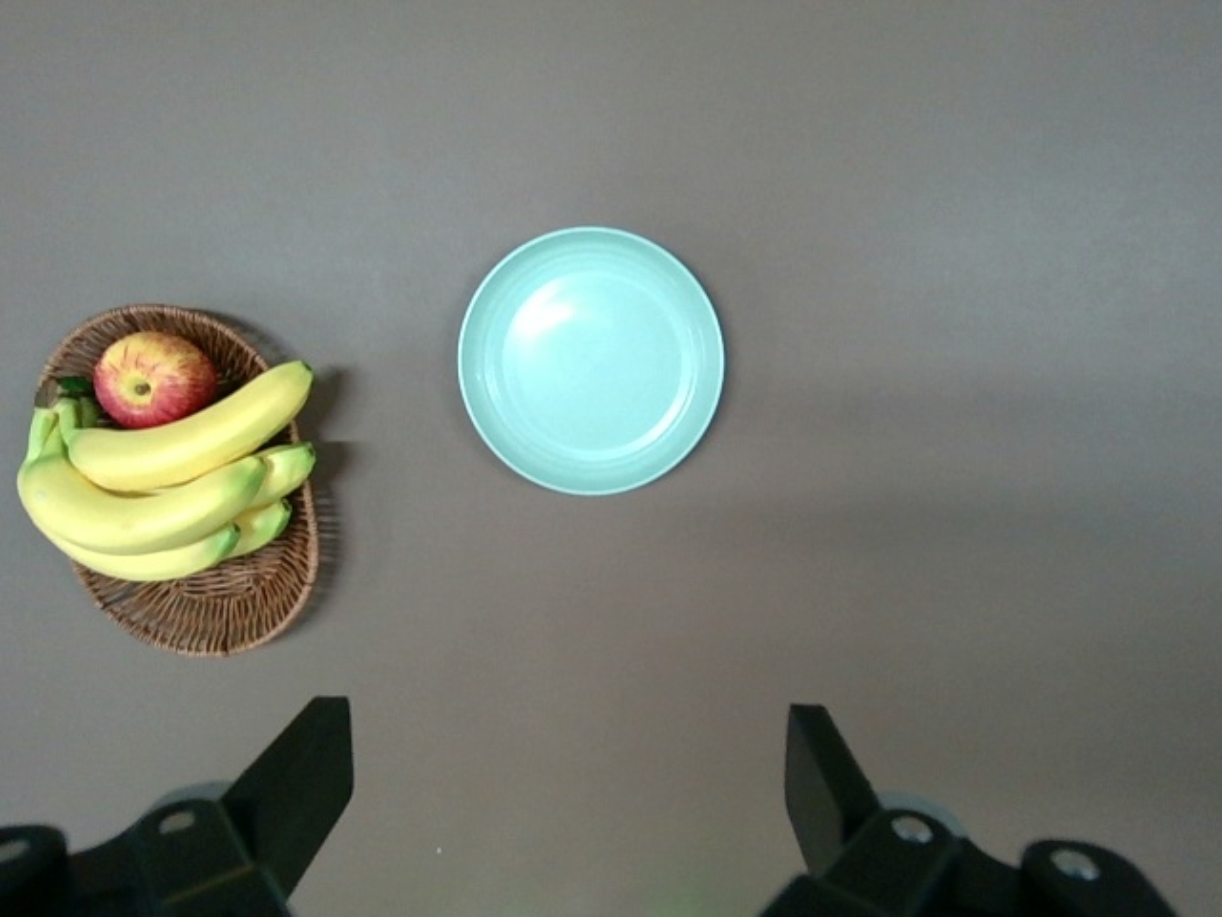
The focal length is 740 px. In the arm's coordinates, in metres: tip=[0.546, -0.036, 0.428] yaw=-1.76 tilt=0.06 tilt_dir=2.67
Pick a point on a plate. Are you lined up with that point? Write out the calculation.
Plate: pixel (592, 352)
Going straight down, the gripper lands at: (614, 466)
Offset right in the picture ≈ -0.015 m
Offset up in the picture ≈ 0.088 m
Picture right, in the arm's axes = (cos(yaw), sin(yaw)) = (cos(-1.76), sin(-1.76)) = (-0.188, -0.982)
Picture up, in the arm's axes = (-sin(yaw), cos(yaw)) = (0.982, -0.188)
Move = offset right × picture right + offset up × picture up = -0.015 × (-0.188, -0.982) + 0.088 × (0.982, -0.188) = (0.089, -0.002) m
Goal = tip + move = (0.546, -0.036) + (0.089, -0.002) = (0.635, -0.038) m
Distance to move = √(0.089² + (-0.002)²) = 0.089 m
Lined up (within 0.02 m)? 0.089 ≥ 0.02, so no
